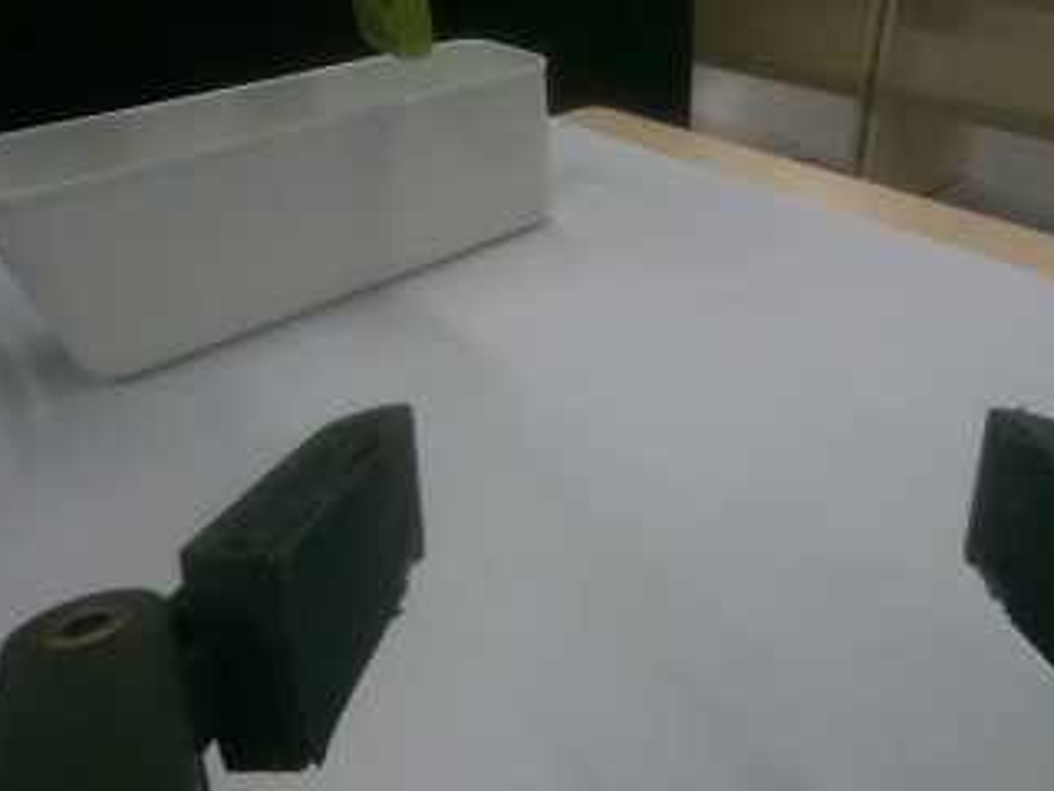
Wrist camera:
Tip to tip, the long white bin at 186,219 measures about twenty-six centimetres.
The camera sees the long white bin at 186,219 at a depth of thirty-two centimetres.
